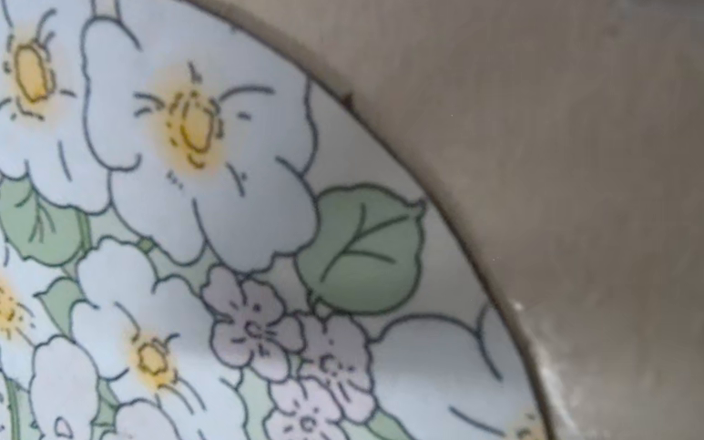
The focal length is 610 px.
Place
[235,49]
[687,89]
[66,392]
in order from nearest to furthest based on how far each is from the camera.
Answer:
[687,89] < [235,49] < [66,392]

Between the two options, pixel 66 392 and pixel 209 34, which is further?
pixel 66 392

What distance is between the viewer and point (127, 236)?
113mm

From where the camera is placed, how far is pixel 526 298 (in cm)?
8.6

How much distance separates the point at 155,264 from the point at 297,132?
0.134ft

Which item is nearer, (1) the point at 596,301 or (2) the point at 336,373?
(1) the point at 596,301

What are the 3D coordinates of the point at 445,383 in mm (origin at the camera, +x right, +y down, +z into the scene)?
(14, 24, 95)

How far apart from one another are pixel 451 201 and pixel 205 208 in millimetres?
42

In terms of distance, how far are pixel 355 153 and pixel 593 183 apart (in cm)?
3.1

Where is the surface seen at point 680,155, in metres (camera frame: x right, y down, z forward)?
(0.037, -0.007, 0.073)

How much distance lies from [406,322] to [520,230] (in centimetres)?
2.2

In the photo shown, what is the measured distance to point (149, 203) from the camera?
0.108 meters

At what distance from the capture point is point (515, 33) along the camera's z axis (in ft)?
0.247

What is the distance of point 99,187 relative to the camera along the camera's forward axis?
0.366 ft

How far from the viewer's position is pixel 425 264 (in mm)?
90

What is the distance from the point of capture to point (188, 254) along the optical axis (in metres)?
0.108

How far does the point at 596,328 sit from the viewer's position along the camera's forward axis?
8.3cm

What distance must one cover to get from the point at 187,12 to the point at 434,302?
0.055 metres

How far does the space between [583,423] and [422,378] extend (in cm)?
2.3

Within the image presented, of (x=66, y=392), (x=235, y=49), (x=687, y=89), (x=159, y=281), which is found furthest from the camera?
(x=66, y=392)

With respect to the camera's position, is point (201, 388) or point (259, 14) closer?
point (259, 14)

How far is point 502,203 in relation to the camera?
0.271 feet

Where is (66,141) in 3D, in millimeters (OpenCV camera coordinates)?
(-54, -14, 111)
